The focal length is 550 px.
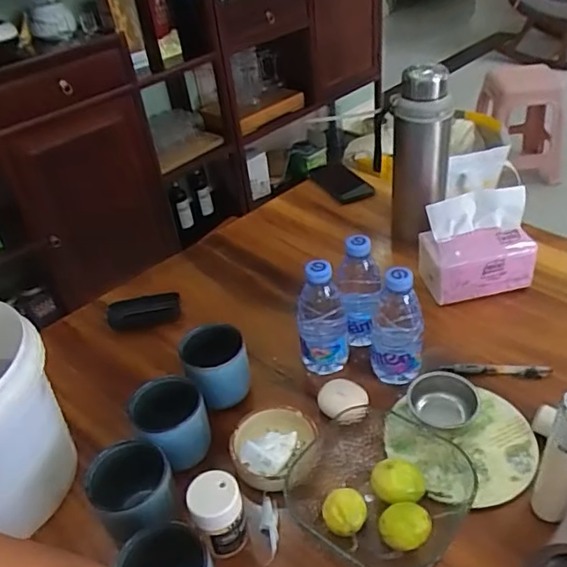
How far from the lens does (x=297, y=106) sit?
7.823 ft

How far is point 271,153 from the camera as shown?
248.2 cm

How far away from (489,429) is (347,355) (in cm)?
20.1

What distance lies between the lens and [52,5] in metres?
1.672

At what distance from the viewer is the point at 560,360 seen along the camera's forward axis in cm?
71.6

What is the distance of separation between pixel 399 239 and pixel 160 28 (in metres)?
1.510

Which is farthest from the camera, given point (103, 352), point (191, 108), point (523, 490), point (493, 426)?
point (191, 108)

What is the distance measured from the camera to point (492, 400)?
67.2cm

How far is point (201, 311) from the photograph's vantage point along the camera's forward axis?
34.68 inches

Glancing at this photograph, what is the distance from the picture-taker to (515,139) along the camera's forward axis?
2505 mm

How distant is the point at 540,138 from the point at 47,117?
2.021 m

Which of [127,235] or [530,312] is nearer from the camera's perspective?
[530,312]

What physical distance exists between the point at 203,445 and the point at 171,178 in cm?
161.3

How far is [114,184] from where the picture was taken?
1804 mm

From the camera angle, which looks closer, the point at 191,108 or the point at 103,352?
the point at 103,352

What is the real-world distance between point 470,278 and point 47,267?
5.112ft

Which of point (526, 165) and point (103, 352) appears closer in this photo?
point (103, 352)

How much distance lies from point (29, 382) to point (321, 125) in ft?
7.601

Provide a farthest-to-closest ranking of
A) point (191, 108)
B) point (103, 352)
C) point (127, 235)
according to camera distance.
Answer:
point (191, 108) > point (127, 235) > point (103, 352)

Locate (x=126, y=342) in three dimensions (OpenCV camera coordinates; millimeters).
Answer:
(-240, 90, 844)

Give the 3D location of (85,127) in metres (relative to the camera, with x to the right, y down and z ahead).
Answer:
(-0.609, -0.480, 1.698)

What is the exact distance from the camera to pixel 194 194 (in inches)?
88.80

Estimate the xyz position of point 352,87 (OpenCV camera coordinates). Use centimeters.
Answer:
(31.5, -90.3, 252.4)
